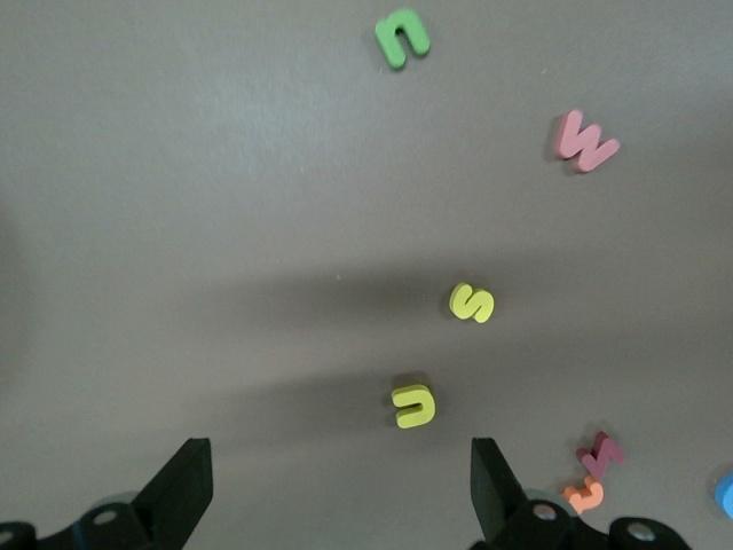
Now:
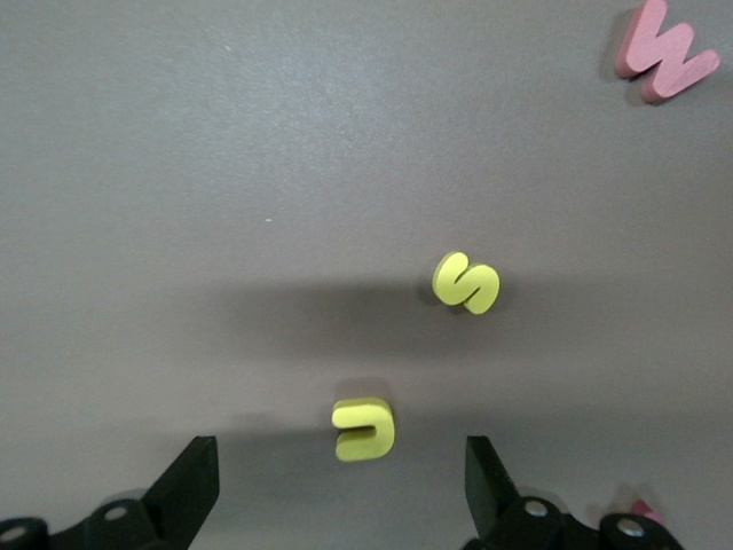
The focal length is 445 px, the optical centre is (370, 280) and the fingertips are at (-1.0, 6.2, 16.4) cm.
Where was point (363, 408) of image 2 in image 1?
[412, 392]
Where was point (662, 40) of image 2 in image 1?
[582, 136]
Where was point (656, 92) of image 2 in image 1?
[581, 168]
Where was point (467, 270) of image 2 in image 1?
[472, 295]
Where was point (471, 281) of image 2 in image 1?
[475, 302]
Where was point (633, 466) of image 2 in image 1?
[596, 406]
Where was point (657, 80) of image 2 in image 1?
[581, 160]
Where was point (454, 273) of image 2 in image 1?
[463, 298]
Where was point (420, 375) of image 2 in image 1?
[448, 365]
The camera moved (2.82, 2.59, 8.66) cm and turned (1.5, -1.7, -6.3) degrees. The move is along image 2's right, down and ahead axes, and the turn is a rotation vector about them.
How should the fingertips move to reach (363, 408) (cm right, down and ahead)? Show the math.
Same point in image 1: (412, 392)
Lens distortion: small
With the camera's turn undone = (412, 392) rotated by (-1.5, 1.7, 6.3) degrees = (412, 410)
Disparity in x = 412 - 363 = 49 px
Pixels from centre = 412 - 370 = 42 px
Depth = (focal length * move right - pixels from centre * move ahead) / disparity = (445 * 2.82 - 42 * 8.66) / 49 = (1254.9 - 363.72) / 49 = 891.18 / 49 = 18.2 cm
Right of the camera = (x - centre x) * depth / focal length = (363 - 370) * 18.2 / 445 = -0.3 cm
Down from the camera = (y - centre y) * depth / focal length = (408 - 280) * 18.2 / 445 = 5.2 cm
From the fingertips = (right, down, depth) - fingertips = (-0.3, 5.2, 18.2) - (-1.0, 6.2, 16.4) = (0.7, -1.0, 1.8) cm
Is that point where the fingertips would close? no
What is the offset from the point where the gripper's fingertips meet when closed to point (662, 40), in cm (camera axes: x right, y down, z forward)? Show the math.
Same point in image 1: (582, 136)
Lens distortion: small
With the camera's turn undone = (582, 136) rotated by (-1.5, 1.7, 6.3) degrees = (611, 172)
Disparity in y = 172 - 40 = 132 px
Pixels from centre = 172 - 280 = -108 px
Depth = (focal length * move down - pixels from centre * move ahead) / disparity = (445 * 2.59 - (-108) * 8.66) / 132 = (1152.55 - (-935.28)) / 132 = 2087.83 / 132 = 15.8 cm
Right of the camera: about 10.5 cm
Down from the camera: about -8.6 cm
From the fingertips = (right, down, depth) - fingertips = (10.5, -8.6, 15.8) - (-1.0, 6.2, 16.4) = (11.5, -14.8, -0.6) cm
Is that point where the fingertips would close? no
